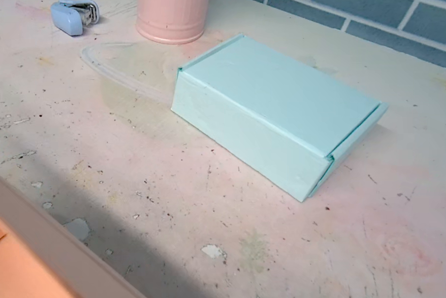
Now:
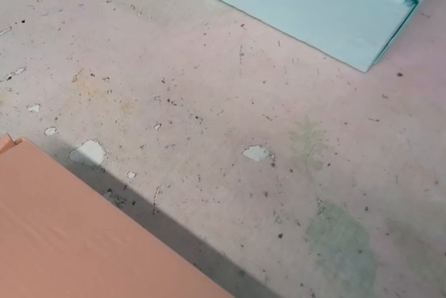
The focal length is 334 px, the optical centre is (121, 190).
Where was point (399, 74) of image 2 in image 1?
[327, 208]
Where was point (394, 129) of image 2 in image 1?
[320, 249]
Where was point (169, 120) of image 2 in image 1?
[145, 213]
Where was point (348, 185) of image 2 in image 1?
[282, 289]
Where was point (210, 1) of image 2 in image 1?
[189, 127]
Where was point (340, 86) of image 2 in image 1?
[282, 209]
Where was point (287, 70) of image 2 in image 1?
[242, 190]
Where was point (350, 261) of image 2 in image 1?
out of view
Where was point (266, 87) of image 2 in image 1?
[225, 200]
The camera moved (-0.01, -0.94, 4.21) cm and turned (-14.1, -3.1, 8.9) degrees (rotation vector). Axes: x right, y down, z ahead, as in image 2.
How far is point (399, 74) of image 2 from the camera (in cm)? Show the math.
Same point in image 1: (327, 208)
Lens distortion: small, but non-square pixels can throw off triangulation
Depth ≈ 21.0 cm
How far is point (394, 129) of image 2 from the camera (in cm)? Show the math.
Same point in image 1: (320, 249)
Lens distortion: small
Without the rotation = (320, 249) rotated by (14.1, 3.1, -8.9) degrees = (346, 133)
Shift in x = 346 - 394 = -48 px
Pixels from centre = 346 - 121 = 225 px
Depth = (focal length × move right - pixels from centre × move ahead) / shift = (334 × (-0.01) - 225 × 4.21) / (-48) = (-3.34 - 947.25) / (-48) = -950.59 / (-48) = 19.8 cm
